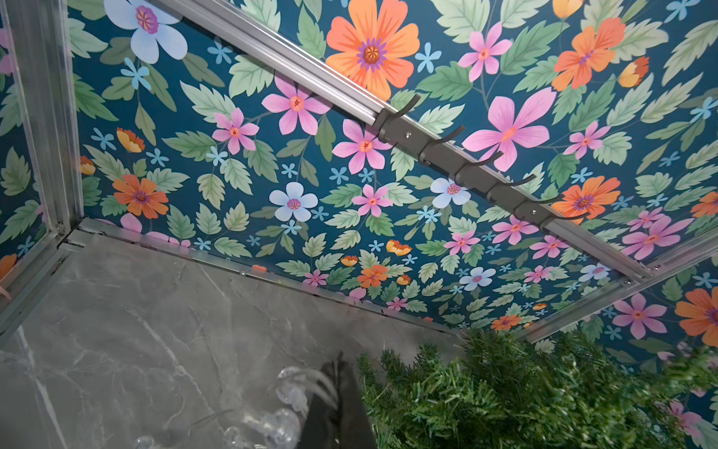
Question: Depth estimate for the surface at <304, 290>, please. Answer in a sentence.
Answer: The z-distance from the camera to the surface at <304, 290> is 61.2 centimetres.

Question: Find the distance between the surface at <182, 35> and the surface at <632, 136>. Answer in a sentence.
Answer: As the crow flies, the surface at <182, 35> to the surface at <632, 136> is 68.8 centimetres.

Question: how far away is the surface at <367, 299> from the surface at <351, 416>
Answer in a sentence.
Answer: The direct distance between the surface at <351, 416> and the surface at <367, 299> works out to 66.9 centimetres.

